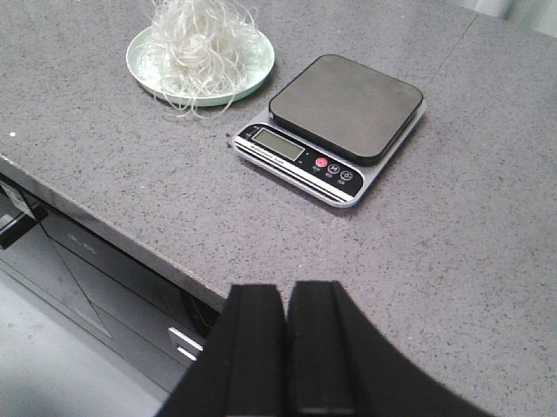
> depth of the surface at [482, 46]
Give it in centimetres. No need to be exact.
63
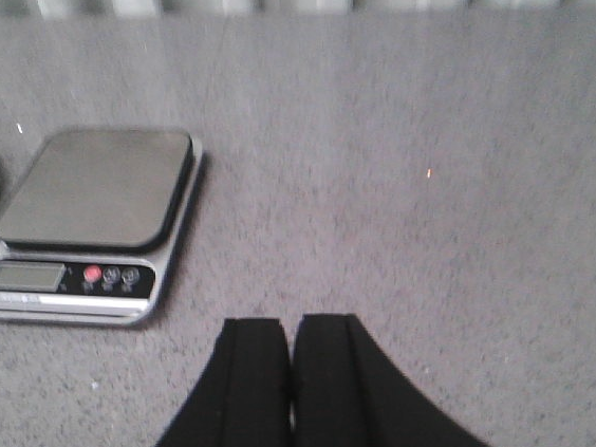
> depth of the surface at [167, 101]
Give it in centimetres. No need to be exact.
57
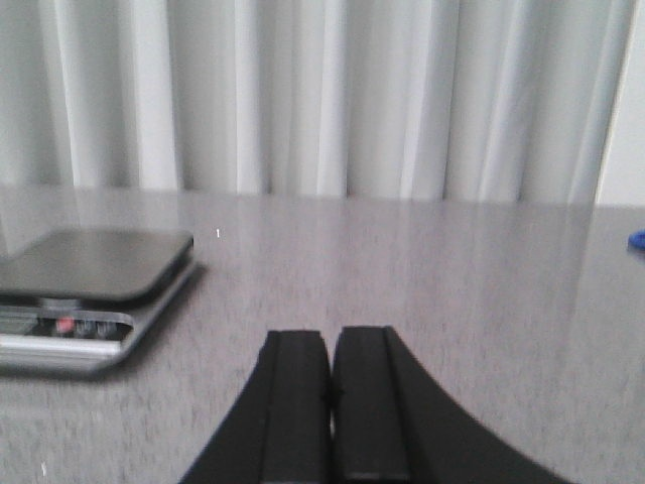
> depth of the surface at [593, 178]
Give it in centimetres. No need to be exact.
79
